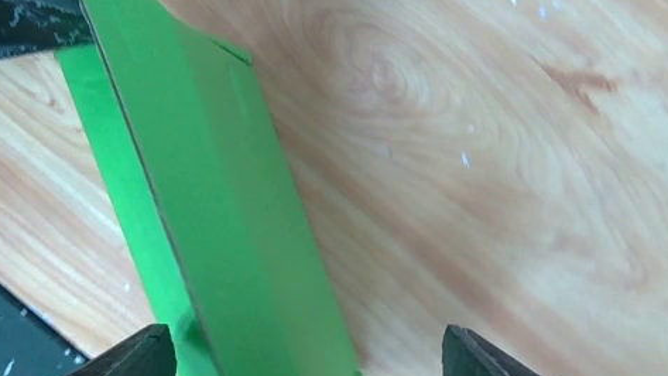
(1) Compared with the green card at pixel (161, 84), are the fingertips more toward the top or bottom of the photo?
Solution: The fingertips are closer to the bottom edge than the green card at pixel (161, 84).
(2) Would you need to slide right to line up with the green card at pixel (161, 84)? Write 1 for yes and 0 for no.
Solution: 0
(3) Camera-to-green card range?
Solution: From the lens, the green card is about 0.135 meters away.
